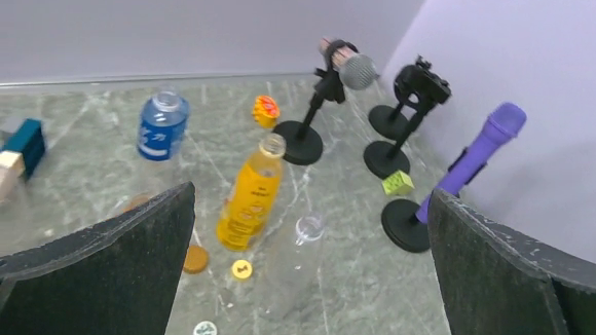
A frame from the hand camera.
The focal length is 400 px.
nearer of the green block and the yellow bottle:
The yellow bottle.
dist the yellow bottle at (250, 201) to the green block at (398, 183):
36.9 centimeters.
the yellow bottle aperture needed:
5.8 centimeters.
